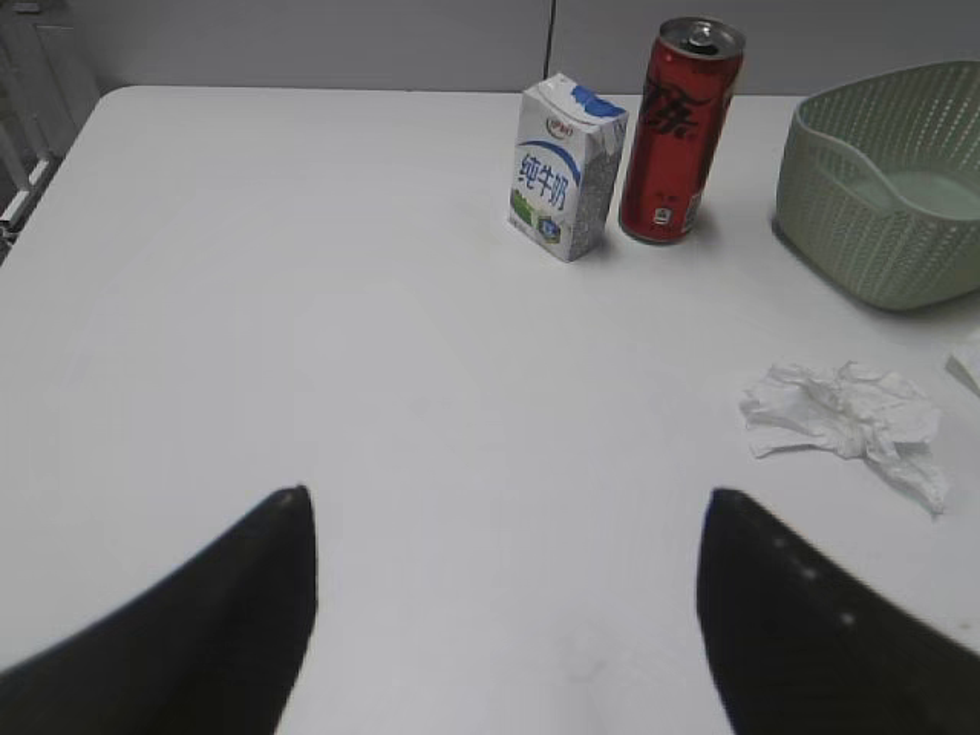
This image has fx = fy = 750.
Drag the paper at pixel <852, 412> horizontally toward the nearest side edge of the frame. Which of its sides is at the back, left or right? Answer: left
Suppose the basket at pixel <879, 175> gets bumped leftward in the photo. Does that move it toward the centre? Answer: yes
